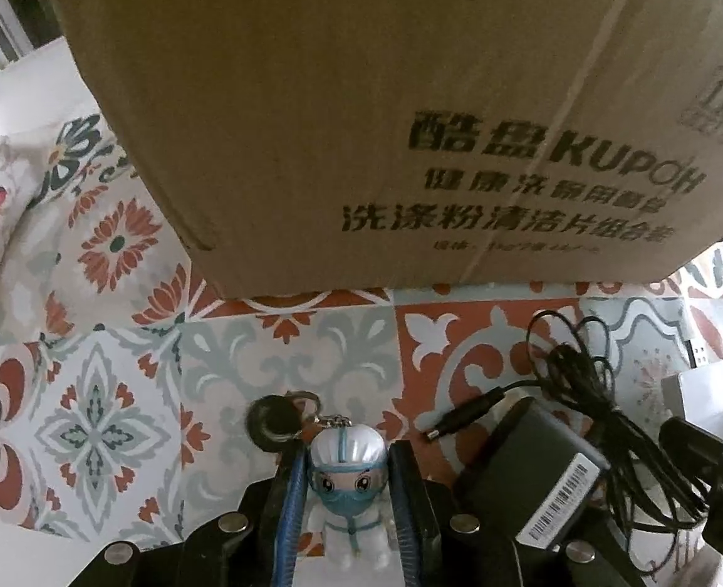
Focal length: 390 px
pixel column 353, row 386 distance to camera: 14.9 cm
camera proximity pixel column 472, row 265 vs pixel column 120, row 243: pixel column 472, row 265
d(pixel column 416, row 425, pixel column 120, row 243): 17.3 cm
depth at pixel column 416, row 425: 14.3 cm
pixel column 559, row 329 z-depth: 16.3 cm
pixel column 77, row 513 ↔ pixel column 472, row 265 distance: 20.4 cm
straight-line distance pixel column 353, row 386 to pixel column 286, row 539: 8.2 cm
